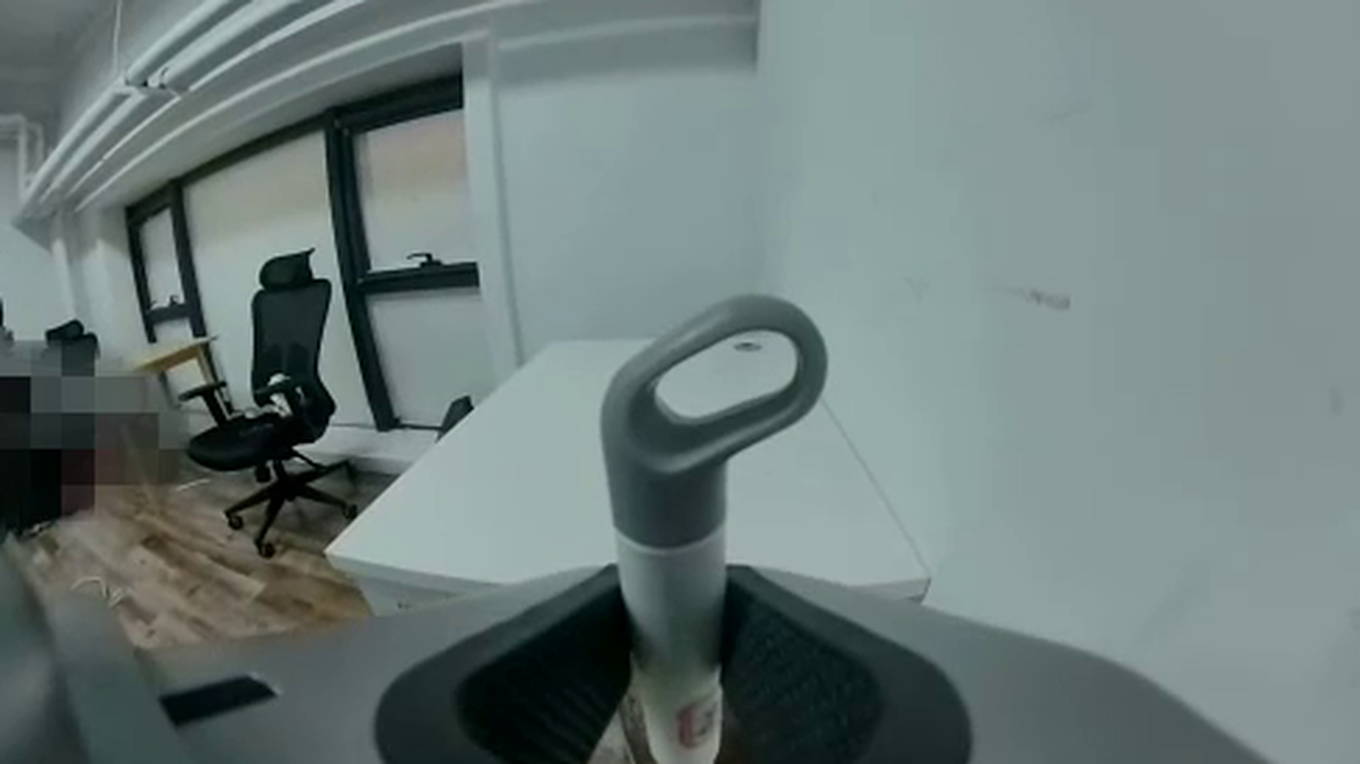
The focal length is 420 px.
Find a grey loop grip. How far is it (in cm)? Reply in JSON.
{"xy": [664, 461], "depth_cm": 7.5}
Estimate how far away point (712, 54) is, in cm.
127.2
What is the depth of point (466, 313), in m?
1.878
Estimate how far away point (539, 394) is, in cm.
76.8
